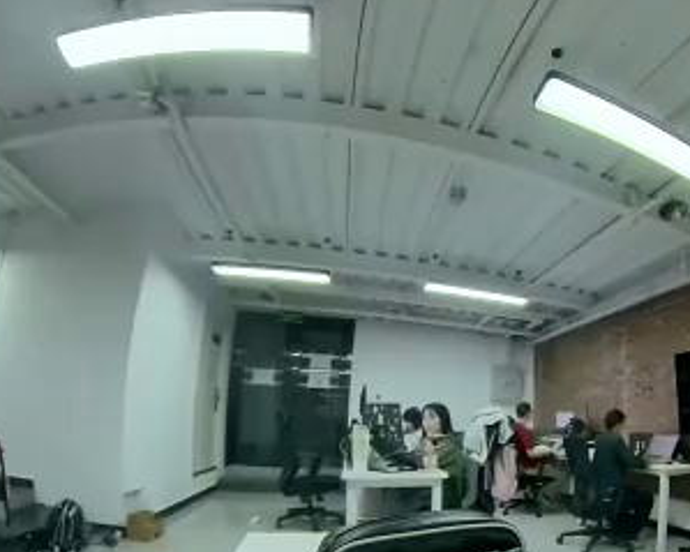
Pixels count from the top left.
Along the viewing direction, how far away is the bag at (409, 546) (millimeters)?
270 millimeters.
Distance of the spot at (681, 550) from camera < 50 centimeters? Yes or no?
No
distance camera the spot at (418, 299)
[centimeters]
The spot at (418, 299) sits about 460 centimeters away.
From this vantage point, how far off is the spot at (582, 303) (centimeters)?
The camera is 375 centimeters from the spot at (582, 303).
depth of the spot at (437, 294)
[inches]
182 inches, roughly.
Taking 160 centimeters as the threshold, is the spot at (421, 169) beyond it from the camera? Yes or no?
Yes
